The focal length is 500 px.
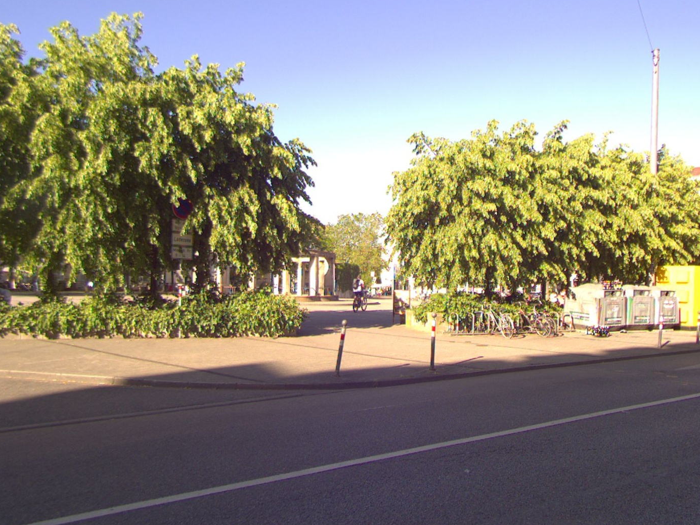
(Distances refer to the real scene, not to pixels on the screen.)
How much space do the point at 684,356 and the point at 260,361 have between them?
983cm

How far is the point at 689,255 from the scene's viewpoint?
67.5 ft

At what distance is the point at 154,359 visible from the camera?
9.57 meters

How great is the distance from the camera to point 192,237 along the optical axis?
15982 mm

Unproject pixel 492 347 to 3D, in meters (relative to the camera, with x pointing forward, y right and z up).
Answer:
(12.19, 3.54, -2.02)

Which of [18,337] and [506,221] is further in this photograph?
[506,221]

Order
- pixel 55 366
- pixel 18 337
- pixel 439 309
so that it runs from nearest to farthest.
pixel 55 366 → pixel 18 337 → pixel 439 309

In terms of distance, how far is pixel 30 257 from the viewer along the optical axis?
1207 cm

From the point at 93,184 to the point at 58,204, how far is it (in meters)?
1.19

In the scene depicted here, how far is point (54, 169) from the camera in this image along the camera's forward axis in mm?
12270

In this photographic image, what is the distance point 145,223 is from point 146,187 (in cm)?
91

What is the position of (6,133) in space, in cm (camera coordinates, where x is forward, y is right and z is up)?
(1173, -784, 282)

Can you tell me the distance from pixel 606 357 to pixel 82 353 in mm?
11546

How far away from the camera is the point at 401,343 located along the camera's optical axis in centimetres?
1249

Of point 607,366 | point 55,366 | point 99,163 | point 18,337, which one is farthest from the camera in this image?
point 18,337

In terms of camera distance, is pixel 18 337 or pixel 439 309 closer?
pixel 18 337

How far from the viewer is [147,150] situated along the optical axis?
12.3 metres

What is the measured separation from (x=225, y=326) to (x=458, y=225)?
744cm

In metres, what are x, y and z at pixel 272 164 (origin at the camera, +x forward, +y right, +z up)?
(14.02, -2.14, 2.61)

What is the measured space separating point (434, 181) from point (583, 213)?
18.0 feet

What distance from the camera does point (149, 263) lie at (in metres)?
14.5

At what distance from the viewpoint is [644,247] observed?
18829 millimetres
